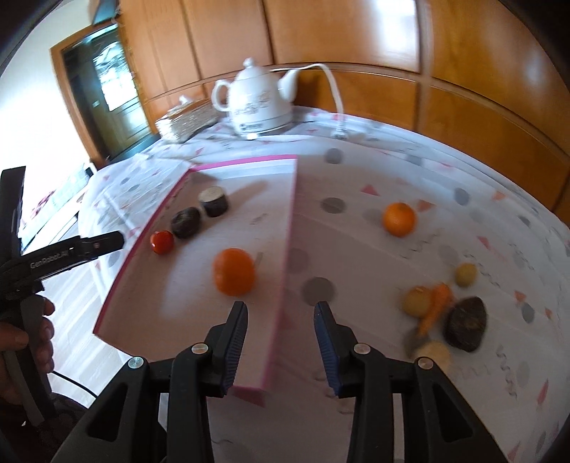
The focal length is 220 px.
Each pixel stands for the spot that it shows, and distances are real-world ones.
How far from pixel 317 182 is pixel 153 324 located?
0.891 feet

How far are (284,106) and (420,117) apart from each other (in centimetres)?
29.7

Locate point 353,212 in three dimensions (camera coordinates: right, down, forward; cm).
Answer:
(8.9, -4.3, 25.2)

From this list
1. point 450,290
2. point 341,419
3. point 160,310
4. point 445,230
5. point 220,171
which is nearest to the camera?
point 341,419

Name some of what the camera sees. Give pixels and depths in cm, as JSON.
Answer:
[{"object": "tomato", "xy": [161, 242], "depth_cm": 23.9}, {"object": "carrot", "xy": [435, 302], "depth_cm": 15.3}, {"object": "orange", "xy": [234, 271], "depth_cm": 17.3}]

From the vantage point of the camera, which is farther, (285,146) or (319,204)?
(285,146)

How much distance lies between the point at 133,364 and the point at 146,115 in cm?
302.8

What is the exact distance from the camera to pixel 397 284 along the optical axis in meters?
0.187

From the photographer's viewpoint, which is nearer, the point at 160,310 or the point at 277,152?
the point at 160,310

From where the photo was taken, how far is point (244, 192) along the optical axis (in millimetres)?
304

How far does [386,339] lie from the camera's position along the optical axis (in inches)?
6.09

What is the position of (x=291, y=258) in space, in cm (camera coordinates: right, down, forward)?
(1.2, 1.0, 21.9)

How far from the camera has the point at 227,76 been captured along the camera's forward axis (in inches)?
22.08

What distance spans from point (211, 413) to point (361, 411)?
0.468 feet

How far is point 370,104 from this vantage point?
37.7 centimetres

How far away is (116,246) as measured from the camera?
0.534 feet

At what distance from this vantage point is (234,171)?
0.332 metres

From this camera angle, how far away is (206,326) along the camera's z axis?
18.0cm
